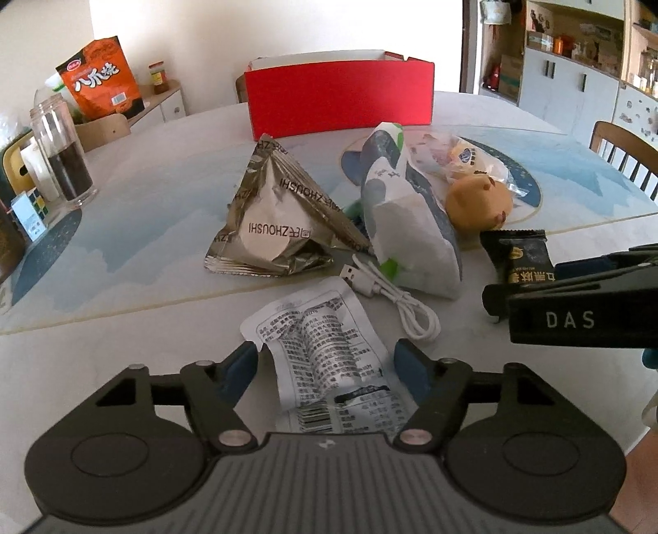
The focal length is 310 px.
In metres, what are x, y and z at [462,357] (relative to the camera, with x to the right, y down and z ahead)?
(0.077, 0.047, 0.157)

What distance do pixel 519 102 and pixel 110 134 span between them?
286.3 cm

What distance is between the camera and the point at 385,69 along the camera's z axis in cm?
35.4

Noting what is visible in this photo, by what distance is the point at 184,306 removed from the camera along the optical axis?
7.73 inches

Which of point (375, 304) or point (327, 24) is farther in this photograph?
point (327, 24)

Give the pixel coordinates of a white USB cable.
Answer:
(395, 300)

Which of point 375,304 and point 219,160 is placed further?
point 219,160

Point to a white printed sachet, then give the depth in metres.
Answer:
(329,362), 0.137 metres

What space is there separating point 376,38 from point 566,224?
1.228 metres

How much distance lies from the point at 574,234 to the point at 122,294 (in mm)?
412

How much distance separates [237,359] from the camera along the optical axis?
113mm

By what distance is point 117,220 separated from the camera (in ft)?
0.955

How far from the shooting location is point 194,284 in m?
0.211

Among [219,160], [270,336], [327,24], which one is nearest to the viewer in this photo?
[270,336]

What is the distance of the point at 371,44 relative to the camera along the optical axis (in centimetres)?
103.5

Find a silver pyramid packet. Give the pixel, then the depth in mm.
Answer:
[272, 218], 186 mm

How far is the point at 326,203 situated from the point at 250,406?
0.414 ft

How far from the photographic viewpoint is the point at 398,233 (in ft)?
0.469

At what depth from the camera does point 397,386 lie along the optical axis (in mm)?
134

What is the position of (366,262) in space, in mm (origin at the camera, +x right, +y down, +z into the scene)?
(26, -8, 197)
